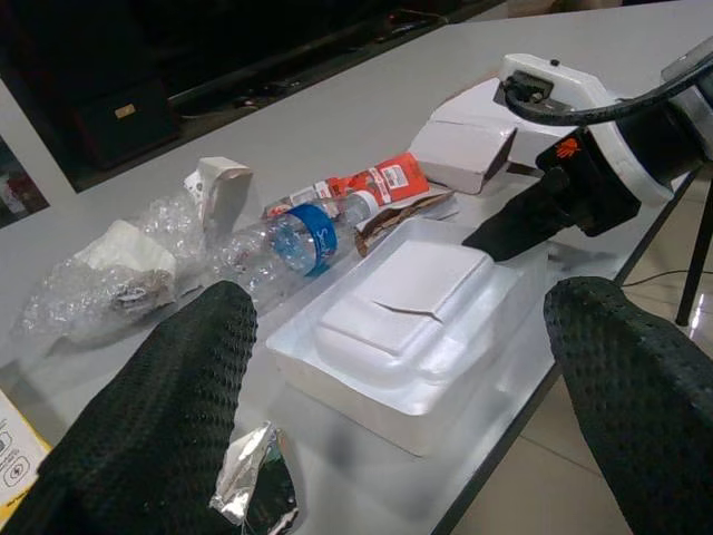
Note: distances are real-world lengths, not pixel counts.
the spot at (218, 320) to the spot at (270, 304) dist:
25.8 cm
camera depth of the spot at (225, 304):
8.4 cm
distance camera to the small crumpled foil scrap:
19.0 cm
